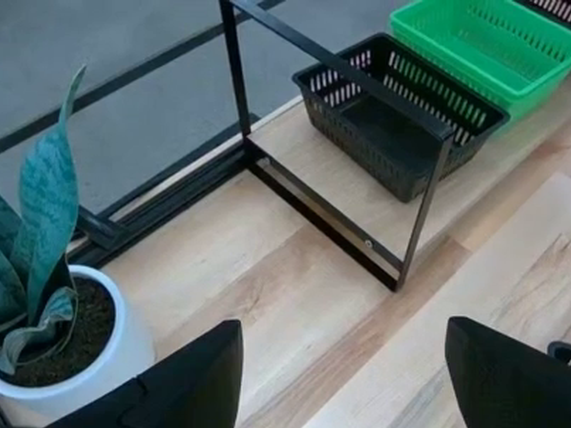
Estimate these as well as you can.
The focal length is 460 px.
Would the white pot at <125, 359> appear on the left or right if this photo were shown unmirrored? Left.
From which side should air be blown at the white pot at <125, 359> to move it away from the photo's middle, right or left? Right.
